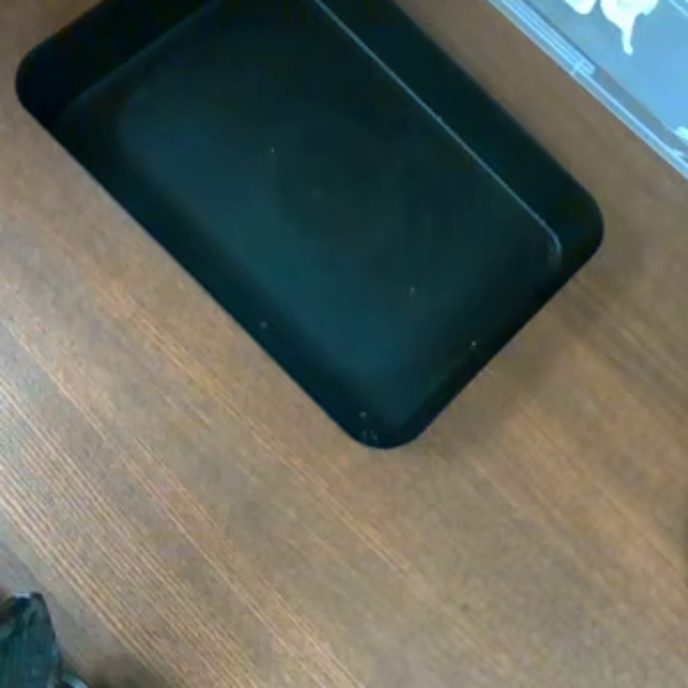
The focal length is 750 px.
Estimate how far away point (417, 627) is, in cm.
39.0
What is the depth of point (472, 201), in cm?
44.0
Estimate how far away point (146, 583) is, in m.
0.369
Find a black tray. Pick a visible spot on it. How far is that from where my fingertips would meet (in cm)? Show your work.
Where the fingertips would meet: pixel (418, 630), depth ≈ 9.5 cm
Black tray: pixel (344, 189), depth ≈ 42.7 cm
Forward = object depth - fingertip depth = 42.7 - 9.5 = 33.2 cm
Right of the fingertips ≈ -4.6 cm
Down from the fingertips ≈ -13.4 cm
Total distance = sqrt(forward^2 + right^2 + down^2) = sqrt(33.2^2 + (-4.6)^2 + (-13.4)^2) = 36.1 cm
